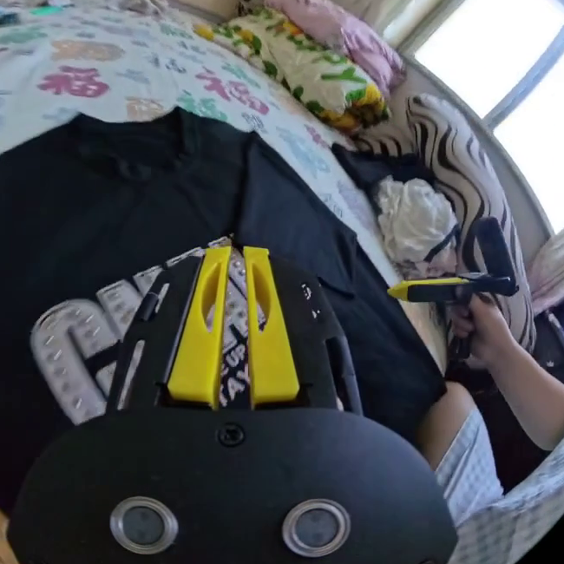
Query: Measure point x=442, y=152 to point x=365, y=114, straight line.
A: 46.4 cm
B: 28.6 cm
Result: A
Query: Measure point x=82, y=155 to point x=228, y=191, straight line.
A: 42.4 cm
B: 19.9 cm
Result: B
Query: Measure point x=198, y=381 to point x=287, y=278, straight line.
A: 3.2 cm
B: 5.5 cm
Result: B
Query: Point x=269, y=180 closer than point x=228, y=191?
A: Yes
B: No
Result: B
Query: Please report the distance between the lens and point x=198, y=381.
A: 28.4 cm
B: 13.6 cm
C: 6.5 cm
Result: C
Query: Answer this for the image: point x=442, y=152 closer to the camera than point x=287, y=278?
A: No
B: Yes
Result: A
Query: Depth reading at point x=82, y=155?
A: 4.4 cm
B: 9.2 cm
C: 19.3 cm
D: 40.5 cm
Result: C
